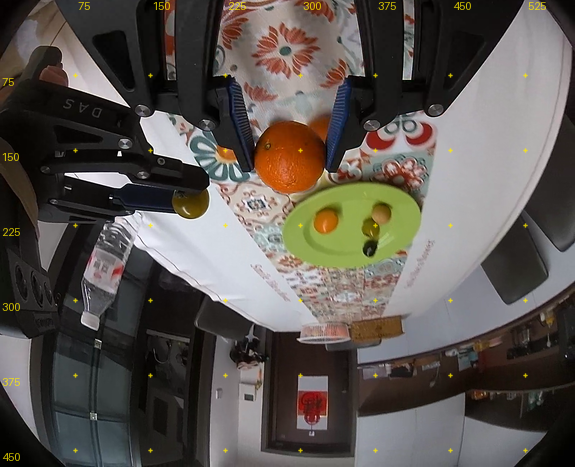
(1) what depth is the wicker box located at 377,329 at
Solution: 0.910m
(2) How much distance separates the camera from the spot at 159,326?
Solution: 1.980m
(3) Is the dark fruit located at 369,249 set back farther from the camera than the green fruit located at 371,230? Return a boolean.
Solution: true
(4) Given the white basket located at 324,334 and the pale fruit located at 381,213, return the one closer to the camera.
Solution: the pale fruit
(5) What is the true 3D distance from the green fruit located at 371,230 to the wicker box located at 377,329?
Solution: 0.831m
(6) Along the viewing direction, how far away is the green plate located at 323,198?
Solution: 0.278m
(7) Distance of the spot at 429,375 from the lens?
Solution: 1.445m
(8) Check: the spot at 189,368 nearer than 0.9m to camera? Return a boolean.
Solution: false
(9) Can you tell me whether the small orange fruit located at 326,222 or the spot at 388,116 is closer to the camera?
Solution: the spot at 388,116
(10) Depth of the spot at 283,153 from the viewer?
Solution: 0.104m
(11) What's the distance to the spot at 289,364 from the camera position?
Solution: 2.132m
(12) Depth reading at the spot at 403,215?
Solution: 0.302m
